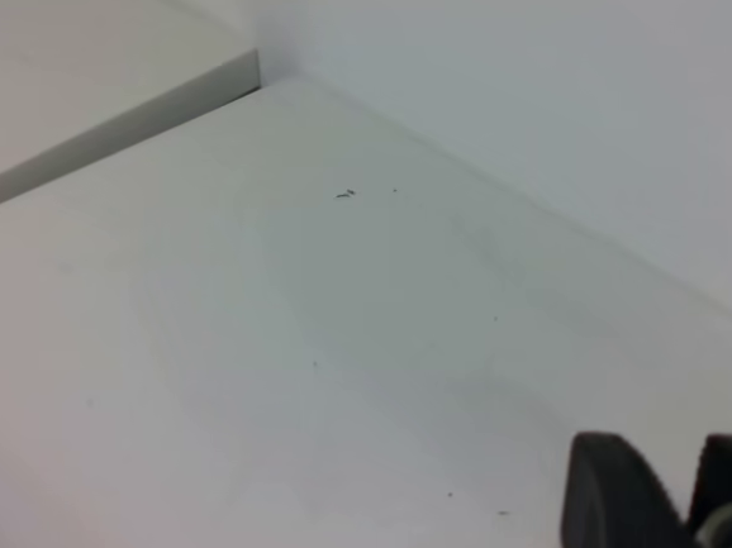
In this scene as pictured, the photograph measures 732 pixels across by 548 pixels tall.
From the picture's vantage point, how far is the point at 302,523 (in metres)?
0.319

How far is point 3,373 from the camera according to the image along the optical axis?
368 millimetres

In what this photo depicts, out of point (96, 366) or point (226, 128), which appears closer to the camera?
point (96, 366)

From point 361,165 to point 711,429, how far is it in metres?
0.256

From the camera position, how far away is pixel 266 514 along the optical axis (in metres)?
0.321

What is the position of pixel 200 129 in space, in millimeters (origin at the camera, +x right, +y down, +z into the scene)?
(-112, -98, 524)

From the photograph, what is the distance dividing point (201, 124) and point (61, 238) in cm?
13.5

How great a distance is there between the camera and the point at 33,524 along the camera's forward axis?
312mm

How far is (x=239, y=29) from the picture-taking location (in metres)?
0.587

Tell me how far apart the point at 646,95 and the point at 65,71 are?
1.300ft

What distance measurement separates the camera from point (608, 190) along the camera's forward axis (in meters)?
0.428

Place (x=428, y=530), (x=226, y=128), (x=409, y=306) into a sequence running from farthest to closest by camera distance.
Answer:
(x=226, y=128) → (x=409, y=306) → (x=428, y=530)

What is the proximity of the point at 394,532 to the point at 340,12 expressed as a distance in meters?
0.335

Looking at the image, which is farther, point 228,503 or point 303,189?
point 303,189

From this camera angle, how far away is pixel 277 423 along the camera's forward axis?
1.162 ft

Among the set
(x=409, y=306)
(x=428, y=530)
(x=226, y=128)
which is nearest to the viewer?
(x=428, y=530)

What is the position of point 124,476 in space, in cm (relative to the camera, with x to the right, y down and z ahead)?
(-10.4, 8.7, 33.0)

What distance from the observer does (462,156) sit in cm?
49.3

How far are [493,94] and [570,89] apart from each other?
0.052 meters

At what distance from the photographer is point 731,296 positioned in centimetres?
40.8

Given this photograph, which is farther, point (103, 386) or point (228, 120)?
point (228, 120)

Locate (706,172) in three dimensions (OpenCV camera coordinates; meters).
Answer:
(0.165, -0.049, 0.383)

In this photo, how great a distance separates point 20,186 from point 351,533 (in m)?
0.313
